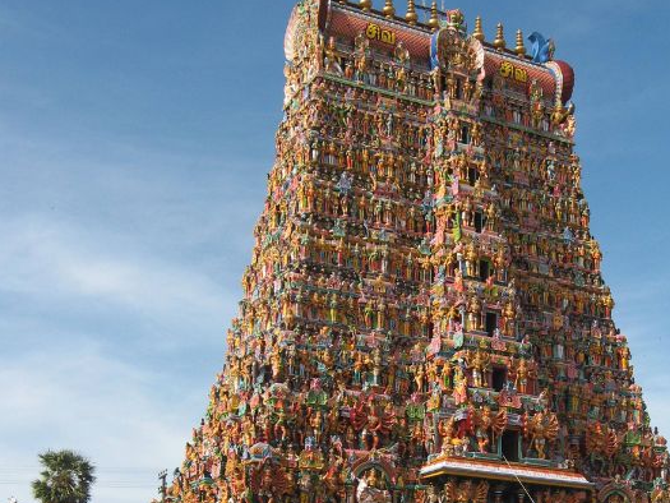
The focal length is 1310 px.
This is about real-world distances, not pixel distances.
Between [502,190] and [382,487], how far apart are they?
18085mm

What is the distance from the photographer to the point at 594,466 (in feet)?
199

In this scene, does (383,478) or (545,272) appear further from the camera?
(545,272)

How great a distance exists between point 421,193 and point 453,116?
3.99 m

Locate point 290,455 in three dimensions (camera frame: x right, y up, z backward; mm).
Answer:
(-1805, -8238, -53156)

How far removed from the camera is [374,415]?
55.7m

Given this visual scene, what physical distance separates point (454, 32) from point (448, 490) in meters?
24.1

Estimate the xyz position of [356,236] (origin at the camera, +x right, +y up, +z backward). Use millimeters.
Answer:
(1000, 676, -60400)

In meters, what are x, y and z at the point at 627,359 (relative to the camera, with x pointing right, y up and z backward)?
(14.28, -5.27, -63.41)

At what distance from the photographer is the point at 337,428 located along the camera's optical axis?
5512cm

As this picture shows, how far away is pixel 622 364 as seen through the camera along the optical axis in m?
63.4

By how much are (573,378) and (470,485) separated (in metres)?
10.5

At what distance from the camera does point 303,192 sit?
59.6m

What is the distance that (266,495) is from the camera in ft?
170

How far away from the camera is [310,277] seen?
58.2 metres

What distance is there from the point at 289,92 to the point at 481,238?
1289 centimetres

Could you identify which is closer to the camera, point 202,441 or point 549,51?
point 202,441

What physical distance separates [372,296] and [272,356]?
6.08 m

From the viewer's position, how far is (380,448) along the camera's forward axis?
182ft

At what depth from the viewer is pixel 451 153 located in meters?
62.4
